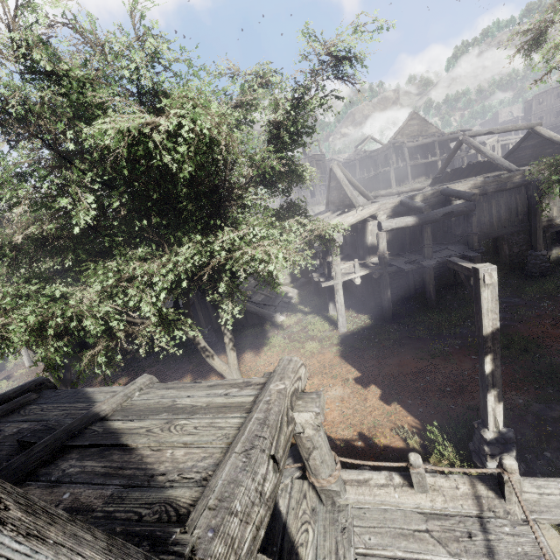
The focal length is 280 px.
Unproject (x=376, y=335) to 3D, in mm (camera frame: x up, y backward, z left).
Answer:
(-2663, -13422, -4635)

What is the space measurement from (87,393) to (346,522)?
425 centimetres

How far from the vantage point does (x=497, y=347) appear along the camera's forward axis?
5.40 m

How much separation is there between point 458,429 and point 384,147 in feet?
121

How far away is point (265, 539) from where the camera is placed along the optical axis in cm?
414

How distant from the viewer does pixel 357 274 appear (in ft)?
45.7

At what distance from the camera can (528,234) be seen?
16.1 metres

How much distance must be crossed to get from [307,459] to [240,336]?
569 inches

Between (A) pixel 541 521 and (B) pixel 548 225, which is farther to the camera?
(B) pixel 548 225

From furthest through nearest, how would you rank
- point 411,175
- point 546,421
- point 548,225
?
1. point 411,175
2. point 548,225
3. point 546,421

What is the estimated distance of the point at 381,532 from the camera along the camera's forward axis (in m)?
3.92

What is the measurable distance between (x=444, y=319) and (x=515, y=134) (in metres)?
84.5

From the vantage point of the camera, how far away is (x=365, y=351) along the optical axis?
1236cm

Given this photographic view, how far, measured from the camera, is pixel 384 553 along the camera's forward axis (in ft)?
12.3

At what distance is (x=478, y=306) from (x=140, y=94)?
7.76 metres

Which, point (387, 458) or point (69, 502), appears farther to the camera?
point (387, 458)

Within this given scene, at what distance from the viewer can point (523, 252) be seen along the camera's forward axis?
53.2ft

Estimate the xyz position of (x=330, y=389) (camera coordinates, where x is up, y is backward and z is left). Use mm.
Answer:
(-4161, -10609, -1906)

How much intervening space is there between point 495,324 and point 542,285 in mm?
11902

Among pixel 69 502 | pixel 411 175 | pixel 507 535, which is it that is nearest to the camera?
pixel 69 502

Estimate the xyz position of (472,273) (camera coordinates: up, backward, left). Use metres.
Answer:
(0.13, -5.38, -3.69)

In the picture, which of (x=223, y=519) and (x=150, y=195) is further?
(x=150, y=195)

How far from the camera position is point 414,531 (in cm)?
385
